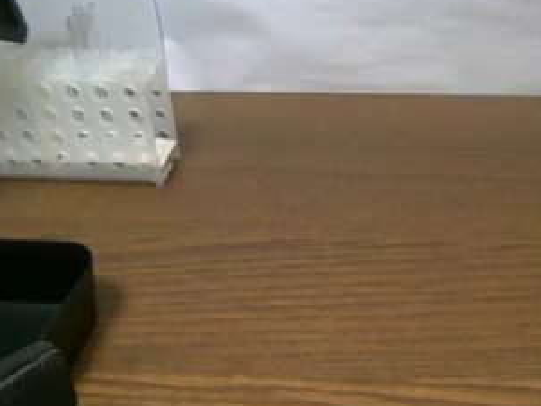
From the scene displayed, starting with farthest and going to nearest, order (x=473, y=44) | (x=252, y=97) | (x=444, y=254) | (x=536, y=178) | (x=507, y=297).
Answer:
1. (x=252, y=97)
2. (x=473, y=44)
3. (x=536, y=178)
4. (x=444, y=254)
5. (x=507, y=297)

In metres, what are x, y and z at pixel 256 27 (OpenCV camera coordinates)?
(-0.013, -0.176, 0.597)

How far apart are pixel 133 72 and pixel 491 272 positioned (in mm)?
295

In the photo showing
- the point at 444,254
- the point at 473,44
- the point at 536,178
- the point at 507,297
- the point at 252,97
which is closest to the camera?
the point at 507,297

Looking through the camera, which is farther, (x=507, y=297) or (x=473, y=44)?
(x=473, y=44)

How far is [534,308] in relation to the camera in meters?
0.329

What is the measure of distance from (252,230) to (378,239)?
0.089m

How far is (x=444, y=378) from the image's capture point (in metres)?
0.294

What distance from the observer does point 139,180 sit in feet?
1.604

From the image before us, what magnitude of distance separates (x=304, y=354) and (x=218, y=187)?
7.41 inches

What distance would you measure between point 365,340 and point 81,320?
152mm

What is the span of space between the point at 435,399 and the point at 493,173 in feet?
0.772

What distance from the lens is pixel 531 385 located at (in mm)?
285

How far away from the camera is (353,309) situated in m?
0.343

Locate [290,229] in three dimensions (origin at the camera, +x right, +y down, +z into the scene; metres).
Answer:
(0.015, 0.018, 0.417)

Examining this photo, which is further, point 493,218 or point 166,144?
point 166,144

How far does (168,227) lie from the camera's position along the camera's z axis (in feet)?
1.415

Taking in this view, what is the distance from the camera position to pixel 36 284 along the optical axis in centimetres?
36.4

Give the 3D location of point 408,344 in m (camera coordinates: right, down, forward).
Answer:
(0.077, 0.078, 0.317)

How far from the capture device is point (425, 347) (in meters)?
0.313

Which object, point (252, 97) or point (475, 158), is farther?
point (252, 97)

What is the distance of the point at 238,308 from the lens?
0.354 m

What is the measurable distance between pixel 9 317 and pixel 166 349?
0.326ft
